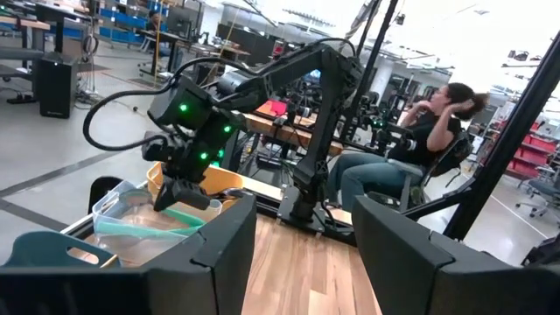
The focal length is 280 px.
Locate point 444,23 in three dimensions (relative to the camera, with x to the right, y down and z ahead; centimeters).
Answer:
(266.8, -223.3, 458.4)

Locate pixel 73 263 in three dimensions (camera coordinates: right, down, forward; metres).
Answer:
(-0.284, 0.142, 0.383)

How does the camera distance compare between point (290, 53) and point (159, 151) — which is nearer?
point (159, 151)

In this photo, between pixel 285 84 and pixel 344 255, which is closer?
pixel 285 84

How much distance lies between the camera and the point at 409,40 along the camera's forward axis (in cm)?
478.2

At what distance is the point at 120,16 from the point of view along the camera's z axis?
5.308 m

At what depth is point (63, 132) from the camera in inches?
106.83

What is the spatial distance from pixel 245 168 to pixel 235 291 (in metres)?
2.592

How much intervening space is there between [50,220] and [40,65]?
2003mm

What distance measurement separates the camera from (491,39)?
14.947ft

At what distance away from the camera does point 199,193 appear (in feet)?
1.413

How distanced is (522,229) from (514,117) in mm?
4535

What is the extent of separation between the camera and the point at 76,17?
351.7 centimetres

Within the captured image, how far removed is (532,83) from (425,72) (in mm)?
4932

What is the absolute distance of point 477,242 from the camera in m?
3.111

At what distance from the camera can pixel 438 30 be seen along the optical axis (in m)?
4.635

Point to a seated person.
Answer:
(430,150)

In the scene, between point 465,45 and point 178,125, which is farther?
point 465,45
